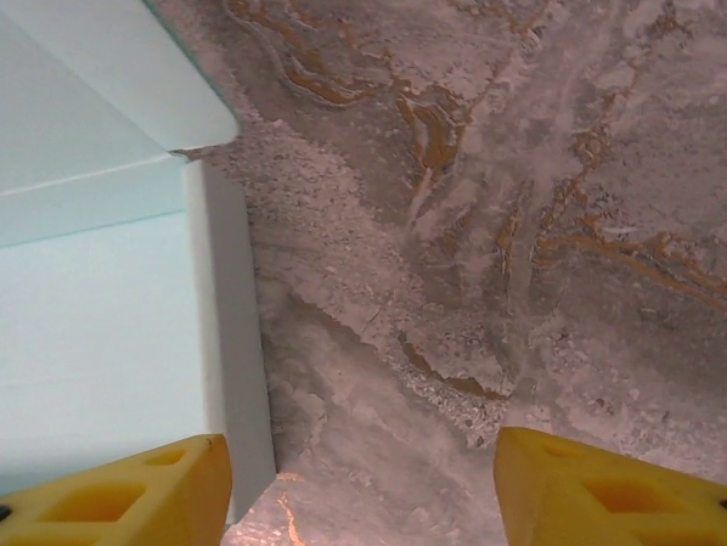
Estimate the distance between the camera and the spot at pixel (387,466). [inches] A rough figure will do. 6
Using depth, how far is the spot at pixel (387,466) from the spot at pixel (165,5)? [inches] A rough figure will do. 8
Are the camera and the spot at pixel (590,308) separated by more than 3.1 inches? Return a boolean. True
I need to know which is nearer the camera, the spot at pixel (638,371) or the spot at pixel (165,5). spot at pixel (638,371)
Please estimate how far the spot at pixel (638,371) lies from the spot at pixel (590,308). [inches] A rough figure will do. 1
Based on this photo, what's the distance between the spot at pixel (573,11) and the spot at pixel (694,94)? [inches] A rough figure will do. 2
